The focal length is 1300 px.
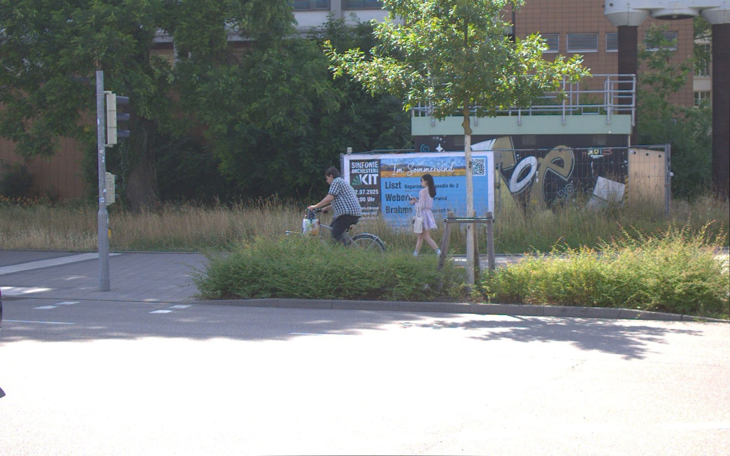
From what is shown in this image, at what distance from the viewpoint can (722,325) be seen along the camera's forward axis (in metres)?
15.8

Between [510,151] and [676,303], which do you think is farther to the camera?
[510,151]

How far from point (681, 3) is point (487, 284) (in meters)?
17.2

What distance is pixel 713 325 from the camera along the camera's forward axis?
15768mm

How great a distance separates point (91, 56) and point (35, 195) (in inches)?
711

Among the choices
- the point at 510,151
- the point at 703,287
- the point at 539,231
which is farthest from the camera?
the point at 510,151

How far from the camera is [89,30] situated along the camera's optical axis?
28.5 metres

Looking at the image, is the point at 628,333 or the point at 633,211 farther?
the point at 633,211

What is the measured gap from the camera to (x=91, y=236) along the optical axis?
29055mm

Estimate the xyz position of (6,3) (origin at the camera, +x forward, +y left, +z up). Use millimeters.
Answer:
(29769, 8140, 4998)

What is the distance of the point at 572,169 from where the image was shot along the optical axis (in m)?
28.0

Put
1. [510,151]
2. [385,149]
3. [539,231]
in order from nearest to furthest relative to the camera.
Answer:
[539,231]
[510,151]
[385,149]

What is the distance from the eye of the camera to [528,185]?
92.8 feet

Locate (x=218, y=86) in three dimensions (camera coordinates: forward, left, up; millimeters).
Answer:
(29704, 3278, 3104)

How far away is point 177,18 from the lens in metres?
30.0

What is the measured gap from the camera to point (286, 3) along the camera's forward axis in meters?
30.2

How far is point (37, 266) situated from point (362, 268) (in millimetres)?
8996

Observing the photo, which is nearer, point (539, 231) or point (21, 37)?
point (539, 231)

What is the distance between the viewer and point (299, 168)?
1429 inches

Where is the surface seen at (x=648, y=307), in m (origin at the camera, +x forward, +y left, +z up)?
(16.91, -3.71, -1.09)

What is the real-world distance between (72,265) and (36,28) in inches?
249

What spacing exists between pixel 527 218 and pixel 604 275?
9.11 meters

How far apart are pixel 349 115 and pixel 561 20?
21.3m
